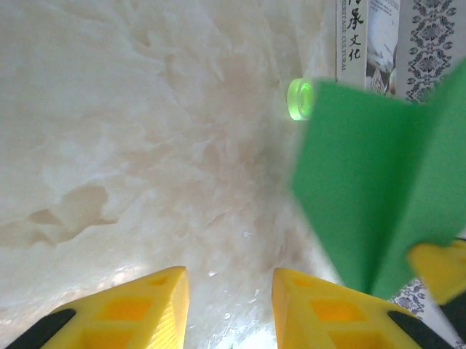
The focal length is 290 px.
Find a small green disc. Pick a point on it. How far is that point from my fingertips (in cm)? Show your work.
Where the fingertips would meet: at (230, 281), depth: about 9.4 cm
Small green disc: at (300, 99), depth: about 30.9 cm
Forward = object depth - fingertip depth = 30.9 - 9.4 = 21.5 cm
Right of the fingertips: about 7.7 cm
Down from the fingertips: about -11.8 cm
Distance = sqrt(forward^2 + right^2 + down^2) = sqrt(21.5^2 + 7.7^2 + (-11.8)^2) = 25.7 cm
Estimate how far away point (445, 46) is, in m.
0.550
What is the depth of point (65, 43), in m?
0.142
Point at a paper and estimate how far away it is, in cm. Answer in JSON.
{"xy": [372, 182], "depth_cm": 22.0}
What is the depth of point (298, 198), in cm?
24.1
